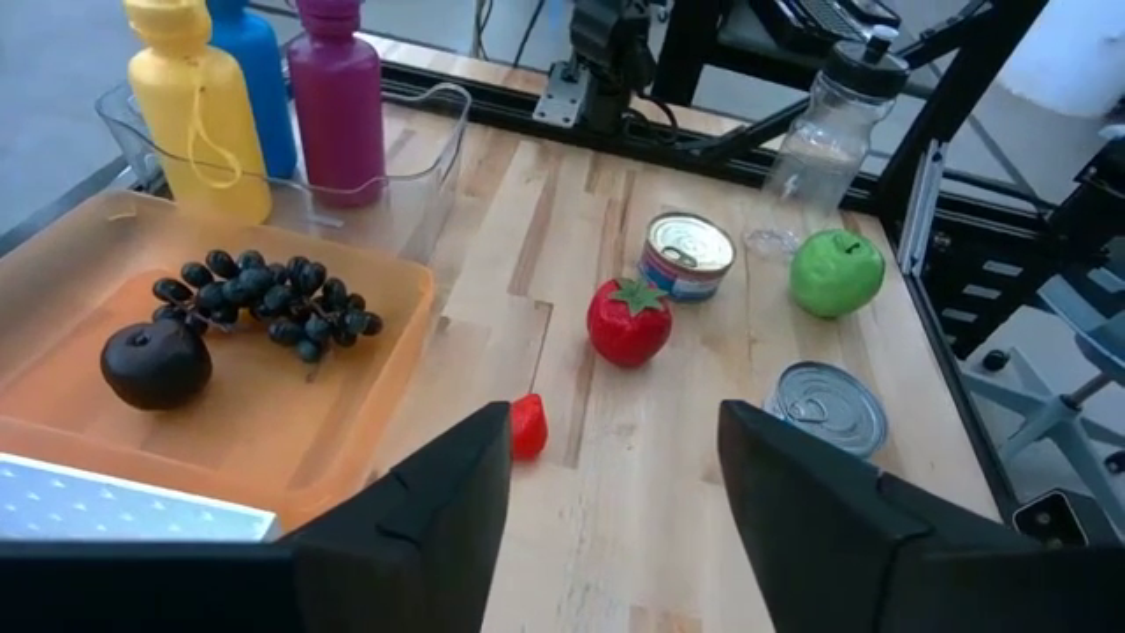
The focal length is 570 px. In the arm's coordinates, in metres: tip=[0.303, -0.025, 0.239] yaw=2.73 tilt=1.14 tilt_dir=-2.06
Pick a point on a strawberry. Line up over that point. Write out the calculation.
Strawberry: at (528, 426)
Where the gripper would land: below the image
Gap right in the image: about 0.000 m
Gap up in the image: about 0.147 m
Image right, in the arm's axes = (cos(yaw), sin(yaw)) = (cos(2.73), sin(2.73)) = (-0.916, 0.400)
Image up, in the arm's axes = (-sin(yaw), cos(yaw)) = (-0.400, -0.916)
Move = gap right * image right + gap up * image up = 0.000 * (-0.916, 0.400) + 0.147 * (-0.400, -0.916) = (-0.059, -0.135) m
Goal = tip + move = (0.303, -0.025) + (-0.059, -0.135) = (0.244, -0.160) m
Distance to move = sqrt((-0.059)^2 + (-0.135)^2) = 0.147 m
Lined up already (within 0.02 m)? 0.147 >= 0.02, so no
